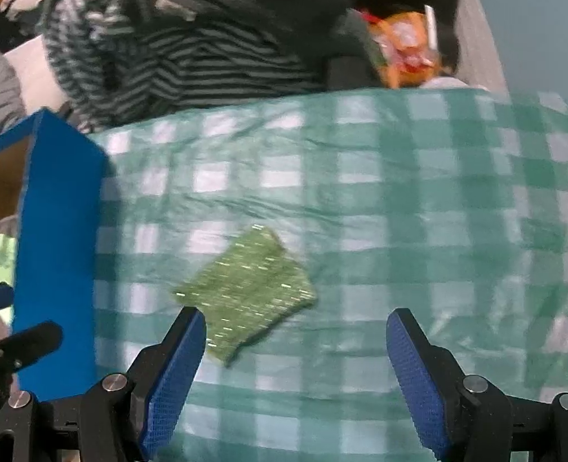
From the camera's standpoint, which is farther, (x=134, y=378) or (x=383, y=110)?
(x=383, y=110)

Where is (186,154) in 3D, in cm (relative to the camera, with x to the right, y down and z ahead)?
(-10.1, -7.9, 34.6)

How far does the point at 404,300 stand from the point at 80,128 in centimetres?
63.9

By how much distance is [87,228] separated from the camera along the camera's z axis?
1.104 ft

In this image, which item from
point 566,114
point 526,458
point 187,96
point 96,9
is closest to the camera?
point 526,458

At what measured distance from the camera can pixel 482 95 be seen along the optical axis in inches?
11.21

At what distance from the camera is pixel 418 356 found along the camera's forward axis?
0.293 feet

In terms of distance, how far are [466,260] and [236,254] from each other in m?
0.190

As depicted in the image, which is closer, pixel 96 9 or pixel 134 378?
pixel 134 378

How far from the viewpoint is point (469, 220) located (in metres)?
0.260

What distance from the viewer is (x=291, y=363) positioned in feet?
0.877

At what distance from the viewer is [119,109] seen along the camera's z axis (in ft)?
1.776

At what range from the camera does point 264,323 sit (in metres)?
0.272

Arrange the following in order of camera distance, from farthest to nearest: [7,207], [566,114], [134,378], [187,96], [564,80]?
1. [187,96]
2. [7,207]
3. [564,80]
4. [566,114]
5. [134,378]

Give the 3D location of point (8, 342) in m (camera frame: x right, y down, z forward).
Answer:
(-0.140, 0.056, 0.128)

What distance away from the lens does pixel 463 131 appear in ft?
0.921

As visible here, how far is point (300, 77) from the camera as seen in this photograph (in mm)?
514

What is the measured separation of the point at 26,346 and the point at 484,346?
30.7 cm

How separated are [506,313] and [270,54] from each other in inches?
18.03

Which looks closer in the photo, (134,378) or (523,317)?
(134,378)

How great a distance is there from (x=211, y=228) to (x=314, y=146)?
0.121 metres

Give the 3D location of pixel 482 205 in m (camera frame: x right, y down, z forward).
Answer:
(0.168, -0.022, 0.260)

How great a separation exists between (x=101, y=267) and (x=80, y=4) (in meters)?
0.377
